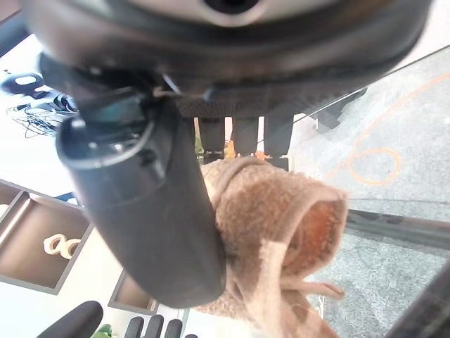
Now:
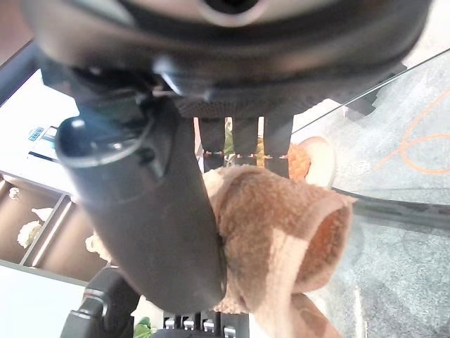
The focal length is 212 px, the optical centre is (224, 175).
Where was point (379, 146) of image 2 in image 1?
[341, 158]
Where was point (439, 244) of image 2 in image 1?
[388, 251]
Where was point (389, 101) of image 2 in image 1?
[353, 117]
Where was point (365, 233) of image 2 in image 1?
hidden
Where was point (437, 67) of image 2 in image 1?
[395, 89]
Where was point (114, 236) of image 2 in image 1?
on the gripper
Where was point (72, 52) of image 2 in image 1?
on the gripper
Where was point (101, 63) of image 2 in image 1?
on the gripper
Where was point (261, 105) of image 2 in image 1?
on the gripper
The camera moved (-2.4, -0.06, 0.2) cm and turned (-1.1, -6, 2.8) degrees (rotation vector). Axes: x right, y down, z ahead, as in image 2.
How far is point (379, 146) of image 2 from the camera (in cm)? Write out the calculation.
Match in image 1: (341, 158)
Lens distortion: small
With the camera's turn undone = (341, 158) rotated by (1.1, 6, -2.8) degrees = (371, 146)
Disparity in x = 371 − 379 = -8 px, too small to triangulate
Estimated depth ≈ 72.3 cm
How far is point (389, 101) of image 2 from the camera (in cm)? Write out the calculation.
Match in image 1: (353, 117)
Lens distortion: small
With the camera's turn undone = (353, 117) rotated by (1.1, 6, -2.8) degrees = (383, 101)
Disparity in x = 383 − 389 = -6 px, too small to triangulate
Estimated depth ≈ 74.3 cm
